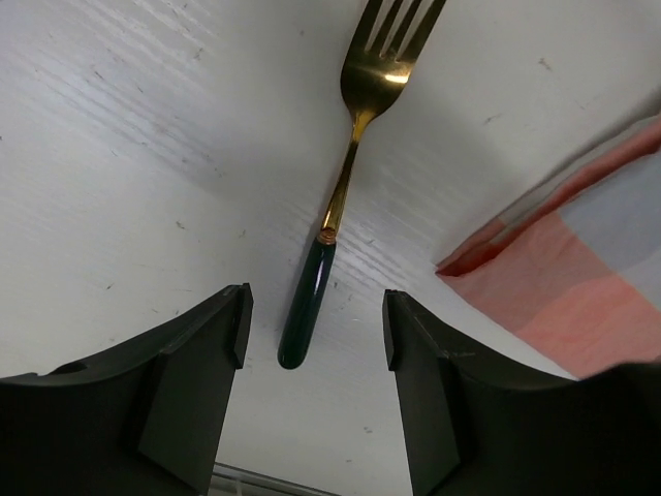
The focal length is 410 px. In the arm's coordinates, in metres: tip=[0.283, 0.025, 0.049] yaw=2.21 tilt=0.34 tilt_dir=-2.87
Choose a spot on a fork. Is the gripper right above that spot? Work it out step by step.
Fork: pixel (377, 67)
Spot straight below the gripper: (307, 246)
Offset right in the picture ≈ 0.026 m
Offset up in the picture ≈ 0.073 m
Picture right, in the arm's axes = (cos(yaw), sin(yaw)) = (cos(2.21), sin(2.21)) = (-0.597, 0.803)
Picture up, in the arm's axes = (-sin(yaw), cos(yaw)) = (-0.803, -0.597)
Move = offset right × picture right + offset up × picture up = 0.026 × (-0.597, 0.803) + 0.073 × (-0.803, -0.597) = (-0.074, -0.023) m
Target = tip + move = (0.283, 0.025) + (-0.074, -0.023) = (0.209, 0.002) m
Length of the move = √((-0.074)² + (-0.023)²) = 0.077 m
Lined up (within 0.02 m)? 0.077 ≥ 0.02, so no
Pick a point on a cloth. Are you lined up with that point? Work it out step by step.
Cloth: pixel (563, 269)
Spot straight below the gripper: (307, 246)
Offset right in the picture ≈ 0.118 m
Offset up in the picture ≈ -0.013 m
Picture right, in the arm's axes = (cos(yaw), sin(yaw)) = (cos(2.21), sin(2.21)) = (-0.597, 0.803)
Picture up, in the arm's axes = (-sin(yaw), cos(yaw)) = (-0.803, -0.597)
Move = offset right × picture right + offset up × picture up = 0.118 × (-0.597, 0.803) + (-0.013) × (-0.803, -0.597) = (-0.060, 0.103) m
Target = tip + move = (0.283, 0.025) + (-0.060, 0.103) = (0.223, 0.128) m
Length of the move = √((-0.060)² + 0.103²) = 0.119 m
Lined up (within 0.02 m)? 0.119 ≥ 0.02, so no
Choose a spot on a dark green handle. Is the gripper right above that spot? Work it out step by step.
Dark green handle: pixel (302, 319)
Spot straight below the gripper: (307, 246)
Offset right in the picture ≈ -0.003 m
Offset up in the picture ≈ -0.040 m
Picture right, in the arm's axes = (cos(yaw), sin(yaw)) = (cos(2.21), sin(2.21)) = (-0.597, 0.803)
Picture up, in the arm's axes = (-sin(yaw), cos(yaw)) = (-0.803, -0.597)
Move = offset right × picture right + offset up × picture up = -0.003 × (-0.597, 0.803) + (-0.040) × (-0.803, -0.597) = (0.034, 0.021) m
Target = tip + move = (0.283, 0.025) + (0.034, 0.021) = (0.317, 0.046) m
Length of the move = √(0.034² + 0.021²) = 0.040 m
Lined up (within 0.02 m)? 0.040 ≥ 0.02, so no
